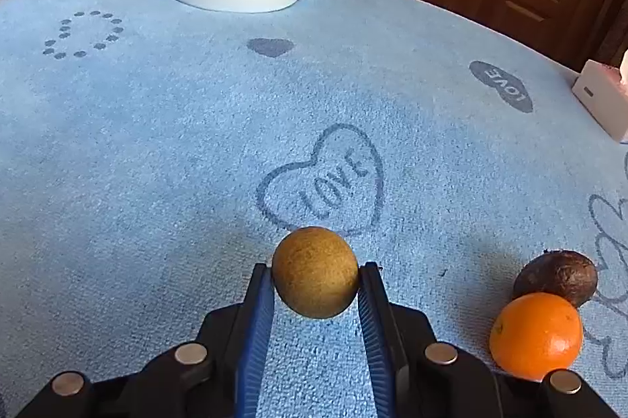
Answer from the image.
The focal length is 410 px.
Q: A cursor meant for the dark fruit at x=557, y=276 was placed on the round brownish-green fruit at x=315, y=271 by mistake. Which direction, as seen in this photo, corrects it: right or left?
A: right
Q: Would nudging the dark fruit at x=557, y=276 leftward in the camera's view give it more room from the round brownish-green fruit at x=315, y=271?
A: no
